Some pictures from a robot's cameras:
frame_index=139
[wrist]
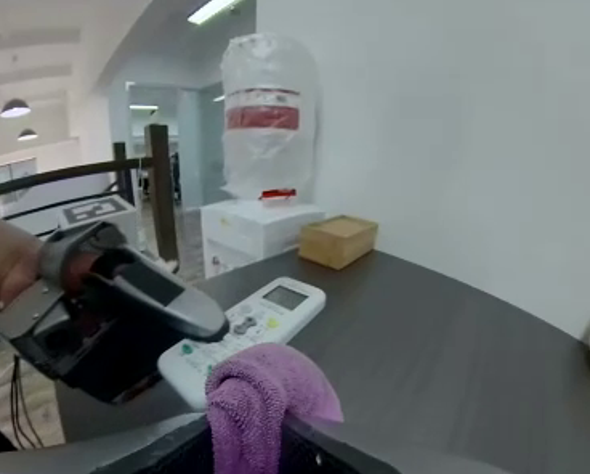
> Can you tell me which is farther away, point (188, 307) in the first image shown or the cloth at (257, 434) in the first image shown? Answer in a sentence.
Looking at point (188, 307) in the first image shown and the cloth at (257, 434) in the first image shown, the one further back is point (188, 307) in the first image shown.
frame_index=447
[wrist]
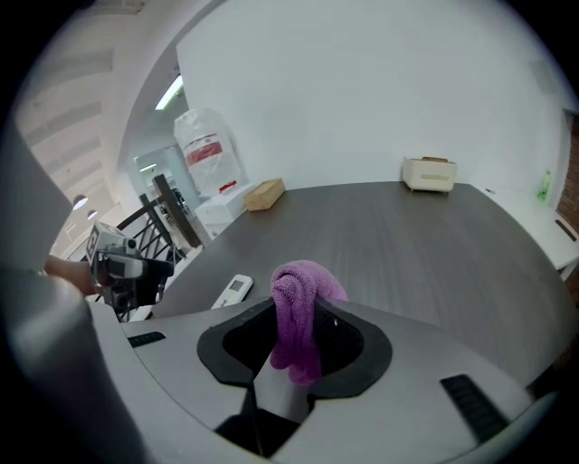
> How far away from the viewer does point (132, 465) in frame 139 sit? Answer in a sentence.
The image puts point (132, 465) in frame 139 at a depth of 37 mm.
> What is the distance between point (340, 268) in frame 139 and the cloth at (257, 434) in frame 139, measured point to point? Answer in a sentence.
The distance from point (340, 268) in frame 139 to the cloth at (257, 434) in frame 139 is 515 mm.
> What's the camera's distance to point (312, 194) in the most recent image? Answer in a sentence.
From the lens, point (312, 194) in the most recent image is about 644 mm away.
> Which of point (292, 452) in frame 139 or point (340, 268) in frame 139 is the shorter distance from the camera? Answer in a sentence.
In the comparison between point (292, 452) in frame 139 and point (340, 268) in frame 139, the closer to the camera is point (292, 452) in frame 139.
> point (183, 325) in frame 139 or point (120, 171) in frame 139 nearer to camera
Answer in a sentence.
Of point (183, 325) in frame 139 and point (120, 171) in frame 139, the lower depth value goes to point (183, 325) in frame 139.
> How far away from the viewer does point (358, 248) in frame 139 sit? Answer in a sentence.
The image puts point (358, 248) in frame 139 at a depth of 634 mm.
